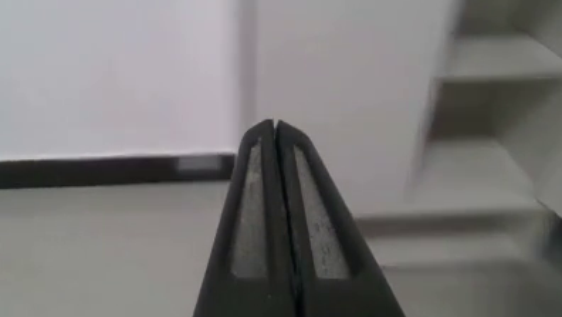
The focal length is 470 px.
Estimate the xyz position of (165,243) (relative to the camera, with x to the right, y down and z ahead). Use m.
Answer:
(-0.184, 0.134, 0.717)

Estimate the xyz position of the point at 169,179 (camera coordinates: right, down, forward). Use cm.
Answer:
(-19.8, 3.7, 80.3)

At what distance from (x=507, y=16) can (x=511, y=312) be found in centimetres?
42.7

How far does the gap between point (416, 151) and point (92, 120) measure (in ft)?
1.63

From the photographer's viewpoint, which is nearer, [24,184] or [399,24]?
[399,24]

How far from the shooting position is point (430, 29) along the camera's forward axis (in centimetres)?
48.5

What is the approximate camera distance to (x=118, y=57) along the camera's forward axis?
26.76 inches

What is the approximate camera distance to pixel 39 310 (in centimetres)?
61.7

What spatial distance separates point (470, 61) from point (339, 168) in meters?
0.22

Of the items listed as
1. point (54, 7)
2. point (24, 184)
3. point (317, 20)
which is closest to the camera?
point (317, 20)

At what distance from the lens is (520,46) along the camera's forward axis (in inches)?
25.86

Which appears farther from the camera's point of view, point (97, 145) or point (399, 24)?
point (97, 145)

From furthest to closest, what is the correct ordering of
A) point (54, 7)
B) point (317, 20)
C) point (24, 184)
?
point (24, 184)
point (54, 7)
point (317, 20)

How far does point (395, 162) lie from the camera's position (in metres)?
0.59

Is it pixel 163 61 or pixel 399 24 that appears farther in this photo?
pixel 163 61

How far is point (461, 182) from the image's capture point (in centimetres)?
69.4

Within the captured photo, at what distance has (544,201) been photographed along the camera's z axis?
0.65 metres

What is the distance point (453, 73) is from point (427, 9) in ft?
0.45

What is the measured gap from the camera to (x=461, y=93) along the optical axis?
0.79 meters

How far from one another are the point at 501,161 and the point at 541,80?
0.13 metres

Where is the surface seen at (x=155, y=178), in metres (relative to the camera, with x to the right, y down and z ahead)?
(-0.222, 0.035, 0.797)

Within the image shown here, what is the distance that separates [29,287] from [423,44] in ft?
2.02

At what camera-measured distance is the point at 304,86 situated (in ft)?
1.65
